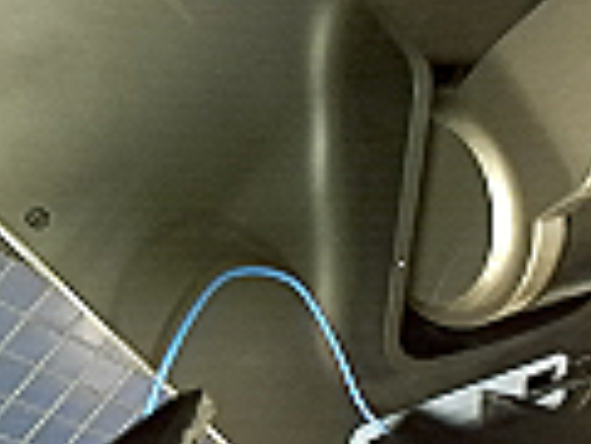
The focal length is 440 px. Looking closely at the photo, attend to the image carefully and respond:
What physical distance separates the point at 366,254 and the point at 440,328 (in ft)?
0.338

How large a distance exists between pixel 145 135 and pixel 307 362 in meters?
0.164

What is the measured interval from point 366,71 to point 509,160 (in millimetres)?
80

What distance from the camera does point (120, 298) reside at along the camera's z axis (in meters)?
0.212

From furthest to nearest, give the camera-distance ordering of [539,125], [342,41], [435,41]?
[435,41] → [342,41] → [539,125]

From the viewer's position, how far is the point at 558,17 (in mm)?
181

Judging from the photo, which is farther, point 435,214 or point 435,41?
point 435,41

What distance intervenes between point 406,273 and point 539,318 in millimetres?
156

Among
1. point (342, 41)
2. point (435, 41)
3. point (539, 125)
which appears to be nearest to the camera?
point (539, 125)

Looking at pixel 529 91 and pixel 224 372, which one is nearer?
pixel 529 91

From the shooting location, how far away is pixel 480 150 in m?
0.205

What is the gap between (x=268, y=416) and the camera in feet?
0.868

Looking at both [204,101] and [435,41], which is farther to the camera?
[435,41]

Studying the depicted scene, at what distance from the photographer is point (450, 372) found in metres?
0.330

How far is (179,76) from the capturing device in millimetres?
206

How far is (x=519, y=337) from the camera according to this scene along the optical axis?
0.319 meters

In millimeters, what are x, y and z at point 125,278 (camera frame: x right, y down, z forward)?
(-84, 28, 212)

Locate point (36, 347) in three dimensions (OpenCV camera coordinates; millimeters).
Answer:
(-310, 151, 502)

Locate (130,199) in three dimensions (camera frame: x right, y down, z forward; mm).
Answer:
(-79, -11, 206)

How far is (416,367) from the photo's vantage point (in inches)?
10.97

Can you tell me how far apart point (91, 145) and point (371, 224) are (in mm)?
146

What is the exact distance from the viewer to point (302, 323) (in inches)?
10.40

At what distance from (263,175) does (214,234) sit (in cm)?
4.1
